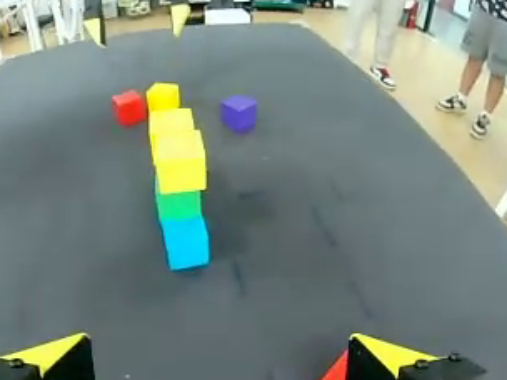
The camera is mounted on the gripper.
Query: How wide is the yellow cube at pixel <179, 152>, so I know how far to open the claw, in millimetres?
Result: I'd put it at 31 millimetres.
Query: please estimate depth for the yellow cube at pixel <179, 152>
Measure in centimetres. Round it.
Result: 21 centimetres from the camera.
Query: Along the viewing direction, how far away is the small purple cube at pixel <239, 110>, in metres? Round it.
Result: Its depth is about 0.37 metres.
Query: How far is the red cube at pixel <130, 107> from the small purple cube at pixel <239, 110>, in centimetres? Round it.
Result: About 13 centimetres, straight-line.
